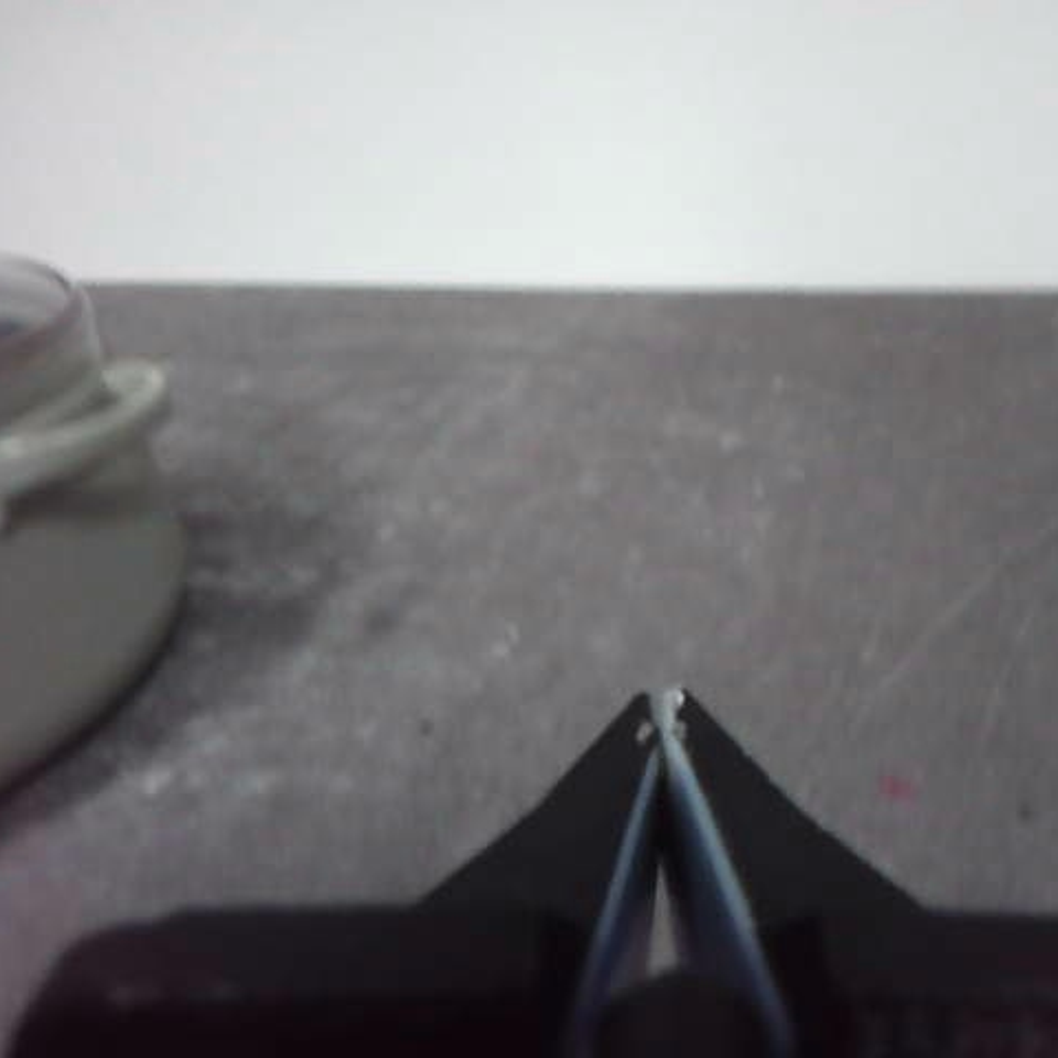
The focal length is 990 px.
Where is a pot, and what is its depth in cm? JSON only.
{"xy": [40, 554], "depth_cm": 30.0}
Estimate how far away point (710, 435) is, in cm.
54.1
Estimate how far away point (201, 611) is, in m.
0.418
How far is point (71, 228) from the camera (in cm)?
87.9
